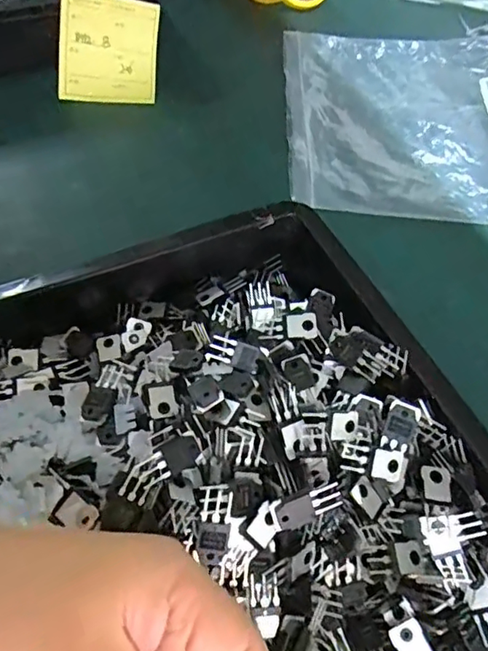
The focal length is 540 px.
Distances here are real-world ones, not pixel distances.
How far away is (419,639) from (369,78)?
56.1 cm

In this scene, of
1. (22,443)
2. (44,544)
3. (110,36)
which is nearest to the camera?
(44,544)

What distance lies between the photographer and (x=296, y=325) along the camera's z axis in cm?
31.5

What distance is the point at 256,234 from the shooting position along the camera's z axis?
1.211ft

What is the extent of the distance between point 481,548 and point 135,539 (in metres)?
0.19

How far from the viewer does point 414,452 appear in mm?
281

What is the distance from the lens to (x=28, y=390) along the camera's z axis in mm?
321

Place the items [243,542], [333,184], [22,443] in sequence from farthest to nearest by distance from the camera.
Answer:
1. [333,184]
2. [22,443]
3. [243,542]

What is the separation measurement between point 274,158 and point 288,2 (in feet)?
1.14

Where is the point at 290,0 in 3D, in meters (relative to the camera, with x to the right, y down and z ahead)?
(0.063, -0.443, 0.714)

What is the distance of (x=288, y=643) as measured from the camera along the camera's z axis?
243 millimetres

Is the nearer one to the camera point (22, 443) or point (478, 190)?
point (22, 443)

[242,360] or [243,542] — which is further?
[242,360]

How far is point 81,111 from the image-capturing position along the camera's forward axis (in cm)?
55.1

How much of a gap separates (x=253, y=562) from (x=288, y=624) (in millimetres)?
30

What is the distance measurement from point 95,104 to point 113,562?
0.49 meters

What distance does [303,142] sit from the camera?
51.0 centimetres

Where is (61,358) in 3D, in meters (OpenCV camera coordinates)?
(-0.115, 0.020, 0.341)

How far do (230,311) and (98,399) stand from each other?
10.7cm

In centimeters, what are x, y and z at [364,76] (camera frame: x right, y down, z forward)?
(14.0, -28.8, 60.9)

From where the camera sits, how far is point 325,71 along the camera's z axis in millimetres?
601

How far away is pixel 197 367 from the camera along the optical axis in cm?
30.4

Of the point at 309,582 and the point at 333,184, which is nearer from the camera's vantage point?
the point at 309,582
